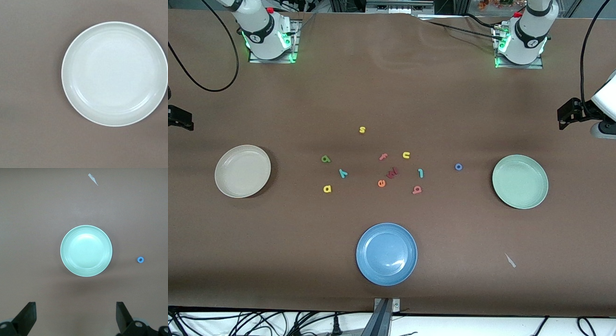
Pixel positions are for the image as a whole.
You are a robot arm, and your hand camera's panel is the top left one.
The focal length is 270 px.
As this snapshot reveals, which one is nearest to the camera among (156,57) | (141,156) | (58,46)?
(156,57)

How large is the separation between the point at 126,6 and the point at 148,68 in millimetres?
120

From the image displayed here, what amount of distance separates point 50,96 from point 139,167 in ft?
0.787

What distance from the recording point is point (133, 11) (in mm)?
482

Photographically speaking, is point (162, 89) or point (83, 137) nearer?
point (162, 89)

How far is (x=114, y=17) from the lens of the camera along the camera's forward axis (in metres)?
0.490

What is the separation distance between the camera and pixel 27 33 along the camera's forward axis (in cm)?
51.7

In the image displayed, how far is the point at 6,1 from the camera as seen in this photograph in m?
0.507

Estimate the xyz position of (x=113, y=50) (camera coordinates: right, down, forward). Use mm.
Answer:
(57, -63, 501)

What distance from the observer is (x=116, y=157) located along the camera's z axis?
1.828ft

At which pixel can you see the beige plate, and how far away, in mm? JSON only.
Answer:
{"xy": [116, 73], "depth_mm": 512}

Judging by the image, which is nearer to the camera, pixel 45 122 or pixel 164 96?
pixel 164 96

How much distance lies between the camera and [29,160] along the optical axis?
22.91 inches

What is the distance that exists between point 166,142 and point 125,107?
0.116m

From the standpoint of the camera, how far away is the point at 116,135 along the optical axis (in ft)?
1.789

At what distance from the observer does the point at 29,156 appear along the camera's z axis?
580 millimetres

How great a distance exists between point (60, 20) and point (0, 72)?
156mm

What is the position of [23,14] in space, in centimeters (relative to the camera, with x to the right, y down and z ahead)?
(-10.9, -12.6, 50.9)
